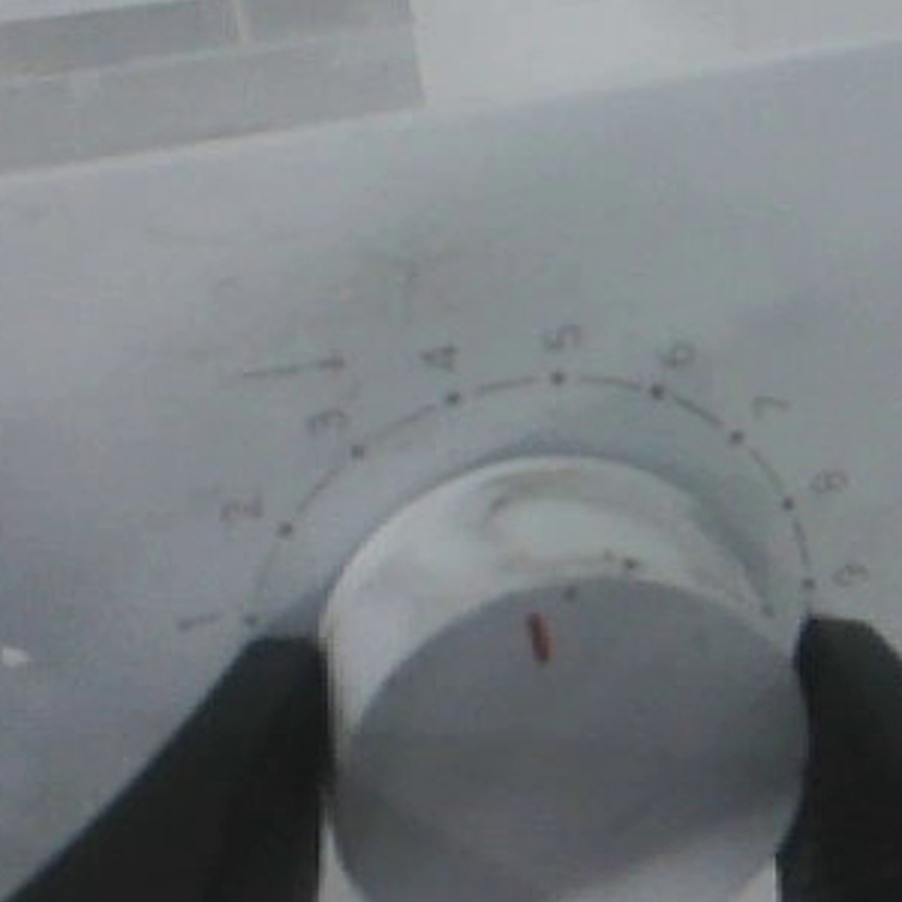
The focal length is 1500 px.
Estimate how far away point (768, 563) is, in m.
0.13
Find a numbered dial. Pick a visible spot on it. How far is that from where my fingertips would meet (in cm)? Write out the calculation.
Where the fingertips would meet: pixel (535, 756), depth ≈ 12.0 cm
Numbered dial: pixel (569, 786), depth ≈ 10.7 cm
Ahead = object depth - fingertip depth = 10.7 - 12.0 = -1.3 cm
Right of the fingertips ≈ 0.2 cm
Down from the fingertips ≈ -0.1 cm
Straight-line distance = √(ahead² + right² + down²) = √((-1.3)² + 0.2² + (-0.1)²) = 1.3 cm
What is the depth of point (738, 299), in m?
0.12
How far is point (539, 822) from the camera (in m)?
0.11
